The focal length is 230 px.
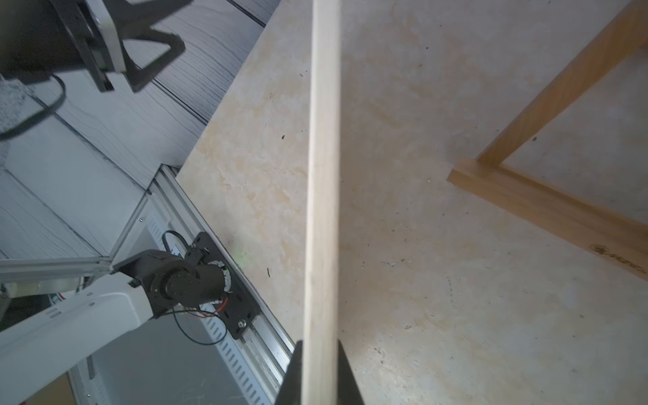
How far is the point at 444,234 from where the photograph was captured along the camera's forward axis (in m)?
0.28

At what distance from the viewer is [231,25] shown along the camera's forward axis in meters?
0.45

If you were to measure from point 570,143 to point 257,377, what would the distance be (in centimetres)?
50.7

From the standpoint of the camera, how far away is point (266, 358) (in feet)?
1.21

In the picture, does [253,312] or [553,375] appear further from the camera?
[253,312]

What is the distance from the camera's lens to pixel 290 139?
1.285ft

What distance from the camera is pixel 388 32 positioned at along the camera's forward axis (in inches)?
13.23

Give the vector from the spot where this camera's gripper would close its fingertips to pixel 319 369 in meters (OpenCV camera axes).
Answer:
(-0.001, -0.012, -0.034)

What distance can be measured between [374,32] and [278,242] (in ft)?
1.12

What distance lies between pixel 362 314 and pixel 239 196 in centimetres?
28.8

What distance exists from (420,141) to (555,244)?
18.0 centimetres

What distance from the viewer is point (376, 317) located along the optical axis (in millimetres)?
308

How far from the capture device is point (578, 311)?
23.0 centimetres

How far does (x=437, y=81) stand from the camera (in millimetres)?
305

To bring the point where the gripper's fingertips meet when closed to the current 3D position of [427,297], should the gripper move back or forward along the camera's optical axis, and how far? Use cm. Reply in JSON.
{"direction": "forward", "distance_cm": 19.1}

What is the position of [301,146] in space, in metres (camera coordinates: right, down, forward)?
(-0.031, -0.108, 0.381)

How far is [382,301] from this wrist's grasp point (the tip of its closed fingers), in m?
0.23

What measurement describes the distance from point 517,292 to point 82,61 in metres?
0.48

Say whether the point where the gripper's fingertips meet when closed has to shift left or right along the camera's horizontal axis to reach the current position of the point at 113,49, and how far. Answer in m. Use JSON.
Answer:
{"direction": "left", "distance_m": 0.188}

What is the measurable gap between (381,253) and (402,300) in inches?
2.44

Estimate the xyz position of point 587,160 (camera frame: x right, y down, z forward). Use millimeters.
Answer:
(284, -55, 241)

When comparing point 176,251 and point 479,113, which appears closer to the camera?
point 479,113

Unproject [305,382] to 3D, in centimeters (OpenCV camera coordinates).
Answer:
(-0.4, 4.2, 6.1)

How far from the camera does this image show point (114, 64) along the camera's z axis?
0.734ft

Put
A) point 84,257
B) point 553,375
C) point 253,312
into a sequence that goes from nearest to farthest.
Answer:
point 553,375 < point 253,312 < point 84,257

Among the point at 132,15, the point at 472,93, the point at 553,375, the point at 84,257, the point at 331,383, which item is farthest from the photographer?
the point at 84,257

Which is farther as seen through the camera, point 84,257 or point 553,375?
point 84,257
